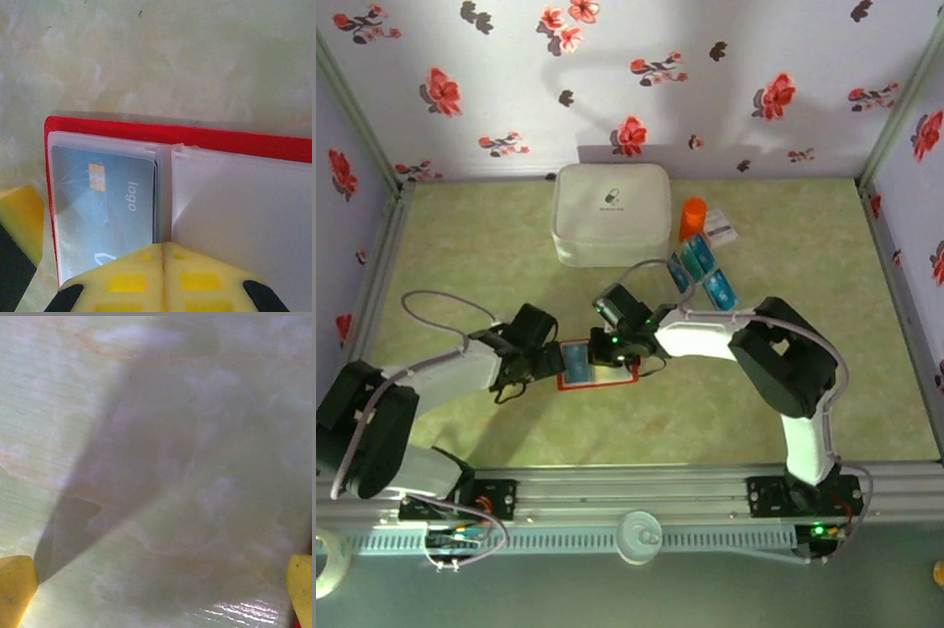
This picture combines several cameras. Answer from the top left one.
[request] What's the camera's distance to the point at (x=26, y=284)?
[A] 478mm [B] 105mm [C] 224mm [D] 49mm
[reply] B
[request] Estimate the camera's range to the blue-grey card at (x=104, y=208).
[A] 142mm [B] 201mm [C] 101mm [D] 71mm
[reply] C
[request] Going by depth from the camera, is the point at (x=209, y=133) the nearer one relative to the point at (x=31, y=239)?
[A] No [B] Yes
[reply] B
